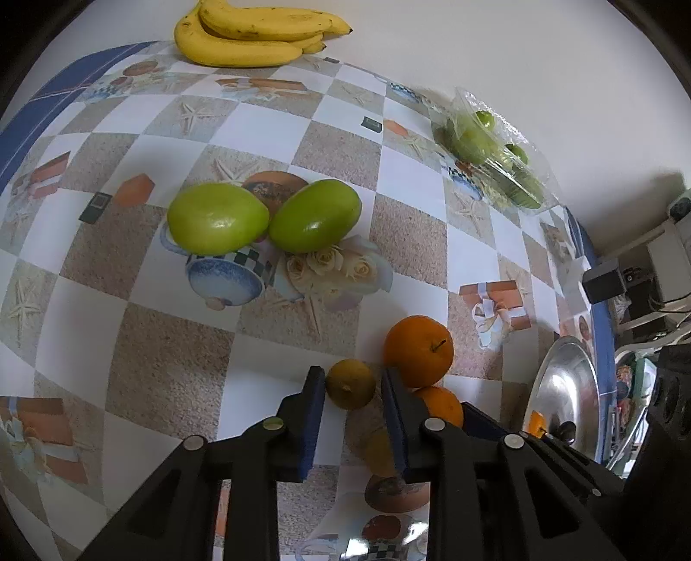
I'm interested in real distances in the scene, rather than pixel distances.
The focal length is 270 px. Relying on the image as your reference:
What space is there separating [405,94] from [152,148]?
31.1 cm

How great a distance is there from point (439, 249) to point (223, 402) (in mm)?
177

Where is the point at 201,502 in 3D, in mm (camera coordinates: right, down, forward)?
(-38, 51, 45)

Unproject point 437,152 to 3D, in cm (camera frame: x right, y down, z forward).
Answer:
(9.3, -16.1, 23.8)

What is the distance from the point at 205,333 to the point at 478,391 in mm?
181

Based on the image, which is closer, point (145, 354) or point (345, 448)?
point (145, 354)

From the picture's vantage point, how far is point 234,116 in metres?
0.158

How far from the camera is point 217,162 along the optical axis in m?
0.144

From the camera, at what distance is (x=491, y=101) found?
0.885ft

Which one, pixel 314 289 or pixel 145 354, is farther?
pixel 314 289

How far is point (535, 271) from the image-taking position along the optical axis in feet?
0.822

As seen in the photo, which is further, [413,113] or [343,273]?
[413,113]

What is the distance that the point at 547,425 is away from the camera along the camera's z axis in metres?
0.195

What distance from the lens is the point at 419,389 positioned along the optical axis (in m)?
0.133

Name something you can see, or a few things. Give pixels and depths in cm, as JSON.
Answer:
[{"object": "small yellow-green citrus", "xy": [350, 383], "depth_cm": 11.8}, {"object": "steel plate", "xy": [561, 388], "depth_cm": 21.7}]

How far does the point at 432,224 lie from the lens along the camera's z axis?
0.642 ft

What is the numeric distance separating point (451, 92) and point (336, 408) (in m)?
0.424

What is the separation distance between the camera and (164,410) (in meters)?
0.099
